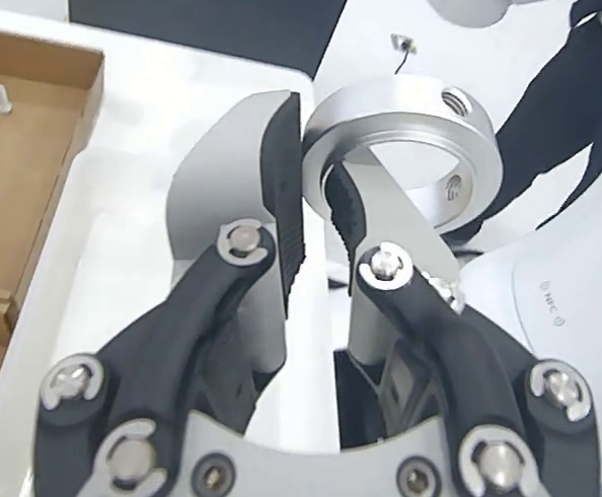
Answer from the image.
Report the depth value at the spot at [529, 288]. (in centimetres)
43.4 cm

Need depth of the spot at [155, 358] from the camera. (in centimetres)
7.7 cm

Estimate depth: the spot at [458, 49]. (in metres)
2.297 m

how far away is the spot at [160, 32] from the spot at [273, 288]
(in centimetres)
143.9 cm

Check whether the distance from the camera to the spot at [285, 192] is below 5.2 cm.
No

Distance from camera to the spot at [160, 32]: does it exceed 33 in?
Yes

